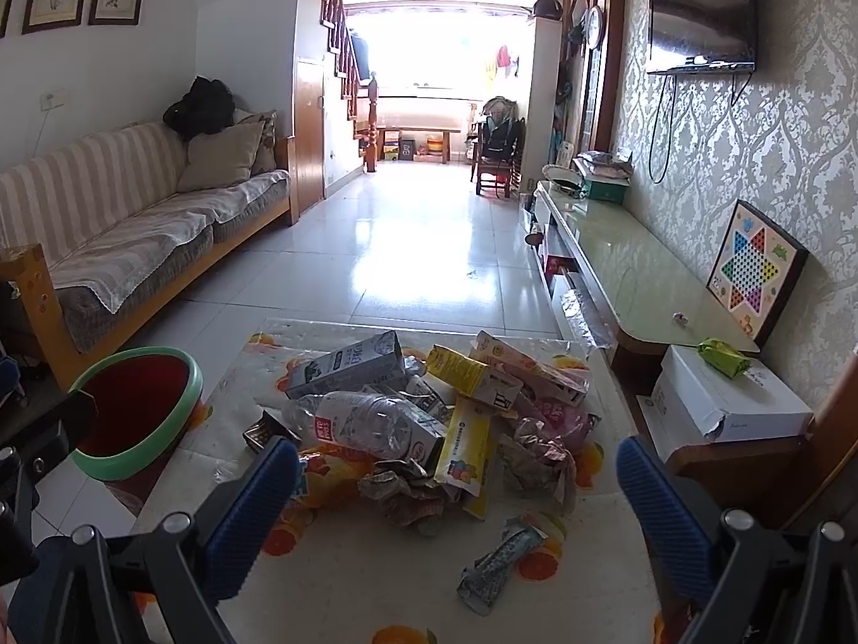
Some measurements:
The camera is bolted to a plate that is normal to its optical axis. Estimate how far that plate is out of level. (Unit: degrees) 58 deg
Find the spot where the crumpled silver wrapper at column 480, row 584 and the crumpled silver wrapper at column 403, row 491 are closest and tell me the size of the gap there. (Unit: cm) 5.0 centimetres
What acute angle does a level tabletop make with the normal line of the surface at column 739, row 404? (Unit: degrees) 84 deg
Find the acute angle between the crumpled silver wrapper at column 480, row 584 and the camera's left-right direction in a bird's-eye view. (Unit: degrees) 50 deg
